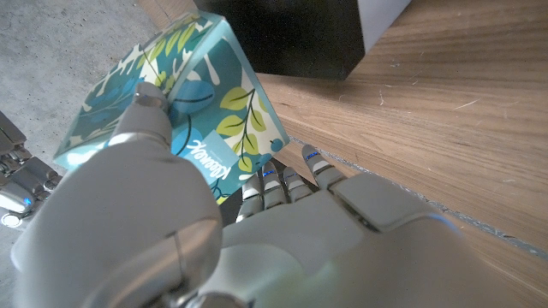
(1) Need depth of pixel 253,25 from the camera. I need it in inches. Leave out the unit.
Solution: 6.0
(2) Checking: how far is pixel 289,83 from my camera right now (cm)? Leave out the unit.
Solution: 33.9
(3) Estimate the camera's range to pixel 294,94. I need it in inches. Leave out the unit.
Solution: 13.9
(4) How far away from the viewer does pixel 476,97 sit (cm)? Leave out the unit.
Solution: 15.3
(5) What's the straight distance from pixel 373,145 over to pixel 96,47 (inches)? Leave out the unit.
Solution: 35.6
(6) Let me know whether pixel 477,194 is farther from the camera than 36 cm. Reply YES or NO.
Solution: NO
